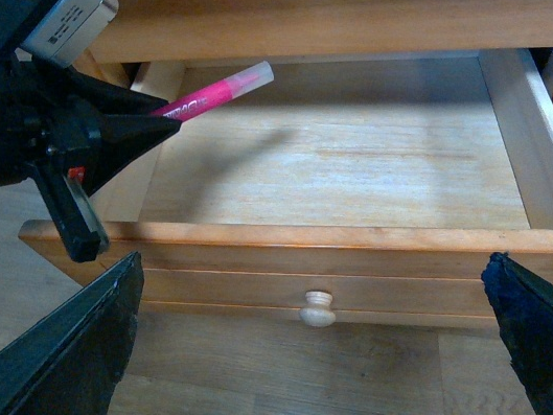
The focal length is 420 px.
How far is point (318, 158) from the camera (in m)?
0.398
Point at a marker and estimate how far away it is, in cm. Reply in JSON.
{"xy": [214, 93], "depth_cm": 29.5}
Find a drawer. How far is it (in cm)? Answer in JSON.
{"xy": [355, 169], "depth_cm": 38.5}
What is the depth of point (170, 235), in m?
0.243
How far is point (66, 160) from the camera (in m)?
0.200
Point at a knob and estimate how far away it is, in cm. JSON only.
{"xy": [318, 308], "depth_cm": 27.1}
